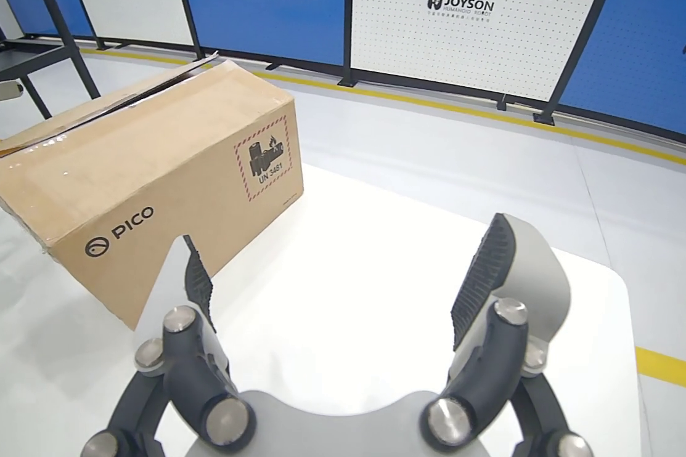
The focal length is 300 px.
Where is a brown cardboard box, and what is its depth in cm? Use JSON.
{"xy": [148, 164], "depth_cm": 27.8}
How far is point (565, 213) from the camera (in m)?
1.356
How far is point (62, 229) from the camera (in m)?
0.222
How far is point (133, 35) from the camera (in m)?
2.662
